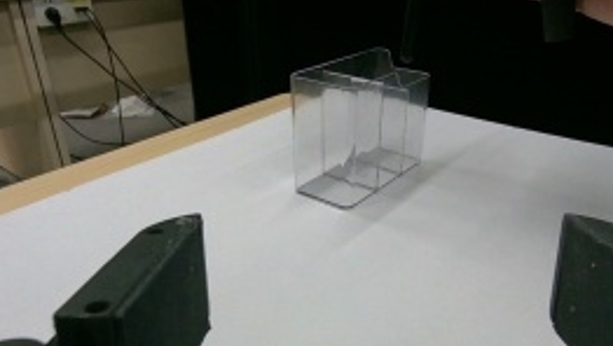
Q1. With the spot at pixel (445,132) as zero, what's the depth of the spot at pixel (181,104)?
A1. ~1.53 metres

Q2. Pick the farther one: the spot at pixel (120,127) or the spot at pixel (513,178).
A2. the spot at pixel (120,127)

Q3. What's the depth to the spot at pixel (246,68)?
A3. ~1.54 metres

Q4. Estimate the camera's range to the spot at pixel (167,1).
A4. ~1.78 metres

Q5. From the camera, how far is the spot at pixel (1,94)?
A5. ~1.52 metres

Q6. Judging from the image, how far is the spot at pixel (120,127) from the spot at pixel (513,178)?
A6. ~1.98 metres

